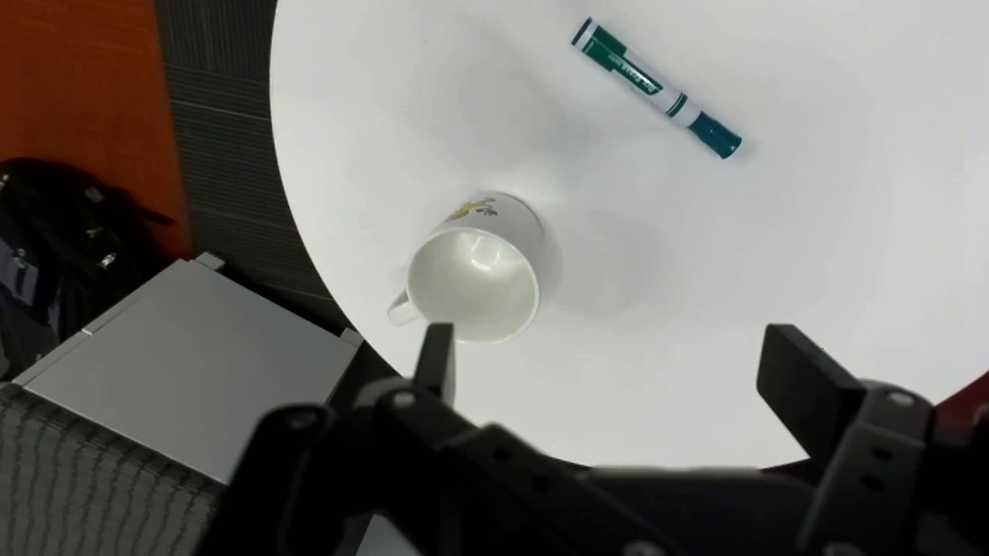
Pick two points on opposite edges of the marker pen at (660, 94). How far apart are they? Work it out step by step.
Physical size ≈ 13.0 cm
Edges: (579, 30), (733, 151)
Size in pixels = √((733 - 579)² + (151 - 30)²) = 196 px
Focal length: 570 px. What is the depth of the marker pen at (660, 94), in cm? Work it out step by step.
Depth = focal length × physical size / size in pixels = 570 × 13.0 / 196 = 37.8 cm
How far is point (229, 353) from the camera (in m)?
1.183
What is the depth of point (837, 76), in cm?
36.2
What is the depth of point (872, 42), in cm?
35.0
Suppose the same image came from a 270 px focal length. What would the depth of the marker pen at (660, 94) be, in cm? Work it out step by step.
Depth = focal length × physical size / size in pixels = 270 × 13.0 / 196 = 17.9 cm
